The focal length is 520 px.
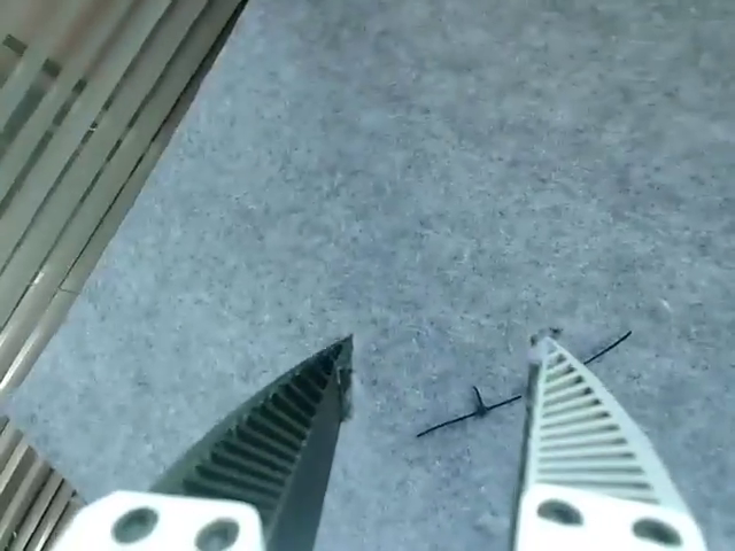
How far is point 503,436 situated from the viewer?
244 millimetres

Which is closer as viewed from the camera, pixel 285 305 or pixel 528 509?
pixel 528 509

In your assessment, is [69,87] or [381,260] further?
[69,87]

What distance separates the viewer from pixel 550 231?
0.253 m

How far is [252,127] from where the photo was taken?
33.2 centimetres

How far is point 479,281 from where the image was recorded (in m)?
0.261

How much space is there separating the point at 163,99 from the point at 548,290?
289mm

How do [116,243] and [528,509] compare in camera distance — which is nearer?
[528,509]

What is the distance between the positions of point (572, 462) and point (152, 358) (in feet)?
0.974

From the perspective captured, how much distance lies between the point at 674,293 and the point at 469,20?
0.179 m

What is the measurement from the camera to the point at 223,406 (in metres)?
0.303

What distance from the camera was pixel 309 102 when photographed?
1.048 feet

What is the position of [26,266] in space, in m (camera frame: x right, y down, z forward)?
(-0.243, -0.006, 0.372)

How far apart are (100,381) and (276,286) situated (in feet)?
0.461

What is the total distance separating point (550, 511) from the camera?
7.5 cm

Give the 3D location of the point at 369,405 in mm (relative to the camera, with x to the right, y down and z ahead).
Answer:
(1, 68, 271)

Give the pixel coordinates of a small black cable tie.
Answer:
(482, 410)

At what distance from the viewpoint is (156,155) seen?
362mm
